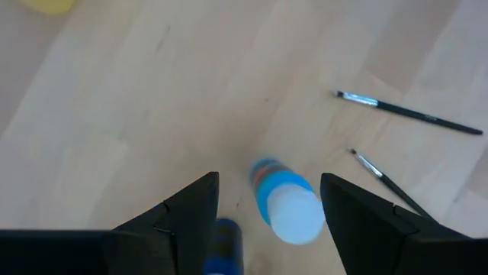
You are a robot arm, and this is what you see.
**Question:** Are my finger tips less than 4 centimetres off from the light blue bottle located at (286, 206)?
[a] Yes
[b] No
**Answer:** a

